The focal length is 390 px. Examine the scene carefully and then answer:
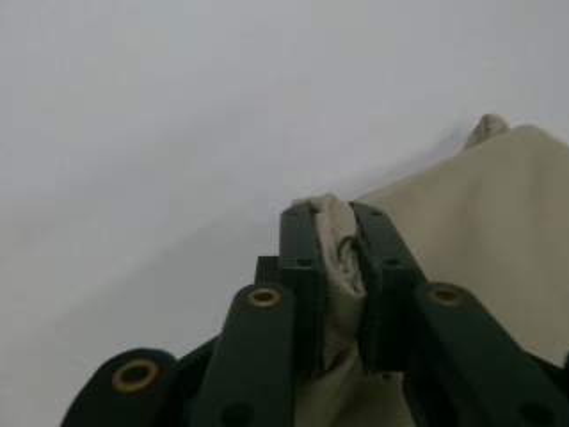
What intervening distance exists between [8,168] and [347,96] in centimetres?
15.3

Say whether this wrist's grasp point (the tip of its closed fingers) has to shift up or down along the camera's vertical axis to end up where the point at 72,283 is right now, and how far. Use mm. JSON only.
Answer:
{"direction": "down", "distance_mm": 18}

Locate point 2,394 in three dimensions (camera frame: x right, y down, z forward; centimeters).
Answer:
(-8.7, 5.6, 11.9)

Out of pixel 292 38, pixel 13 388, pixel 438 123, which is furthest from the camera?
pixel 292 38

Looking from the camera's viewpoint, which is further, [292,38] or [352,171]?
[292,38]

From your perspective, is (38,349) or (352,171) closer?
(38,349)

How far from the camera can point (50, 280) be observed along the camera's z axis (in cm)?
13.6

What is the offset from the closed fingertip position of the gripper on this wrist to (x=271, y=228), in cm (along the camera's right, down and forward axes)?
(-1.7, -0.1, 3.8)

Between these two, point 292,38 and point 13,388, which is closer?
point 13,388

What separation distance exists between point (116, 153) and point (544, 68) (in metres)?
0.224

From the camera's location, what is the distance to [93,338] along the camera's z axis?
0.128 metres

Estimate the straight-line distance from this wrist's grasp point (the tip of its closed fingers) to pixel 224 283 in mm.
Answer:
46

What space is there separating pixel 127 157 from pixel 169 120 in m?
0.026

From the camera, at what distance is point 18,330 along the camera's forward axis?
12.8 cm

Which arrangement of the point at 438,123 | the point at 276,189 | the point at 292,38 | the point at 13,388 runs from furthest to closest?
the point at 292,38, the point at 438,123, the point at 276,189, the point at 13,388

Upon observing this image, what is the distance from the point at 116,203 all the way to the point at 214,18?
0.401 feet

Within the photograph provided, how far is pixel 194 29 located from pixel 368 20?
9.8cm

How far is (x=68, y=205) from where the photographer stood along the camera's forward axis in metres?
0.151

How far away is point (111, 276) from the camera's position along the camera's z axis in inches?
5.44

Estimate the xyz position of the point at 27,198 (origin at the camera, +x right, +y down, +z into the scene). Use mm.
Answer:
(-102, -6, 152)

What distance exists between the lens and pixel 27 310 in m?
0.131

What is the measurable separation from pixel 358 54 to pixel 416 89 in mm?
37

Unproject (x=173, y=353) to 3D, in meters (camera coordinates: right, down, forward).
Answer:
(-0.037, 0.046, 0.127)

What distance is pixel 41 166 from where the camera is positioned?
160 mm

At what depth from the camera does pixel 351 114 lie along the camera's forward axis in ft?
0.597

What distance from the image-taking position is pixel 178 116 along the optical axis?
0.176 meters

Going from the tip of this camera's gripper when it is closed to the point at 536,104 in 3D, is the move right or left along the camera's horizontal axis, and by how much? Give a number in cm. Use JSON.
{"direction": "right", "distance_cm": 11.5}
